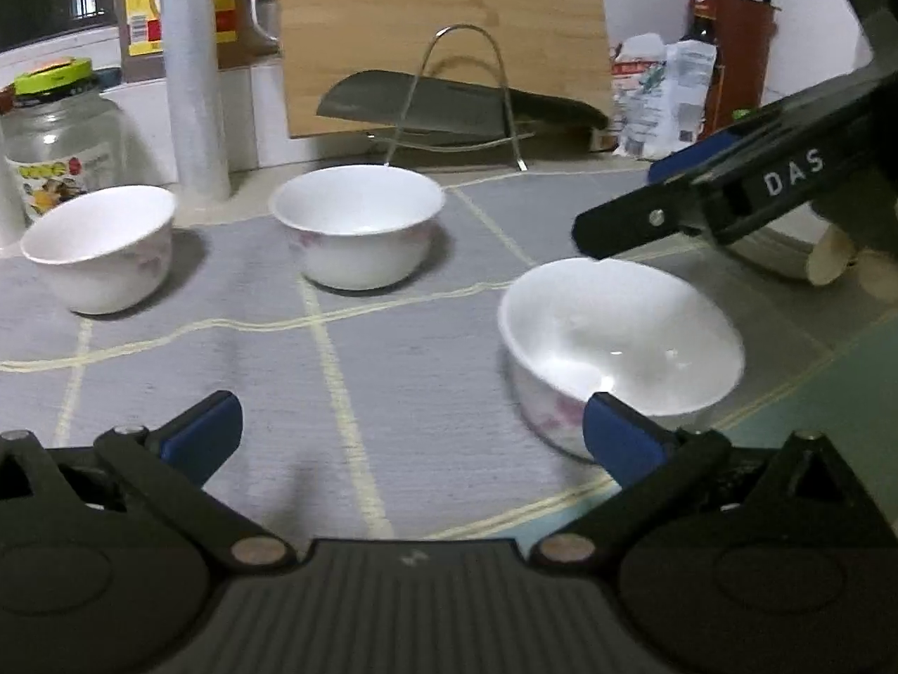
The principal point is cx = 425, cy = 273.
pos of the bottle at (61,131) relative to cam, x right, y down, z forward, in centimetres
-28.0, -10.9, 33.6

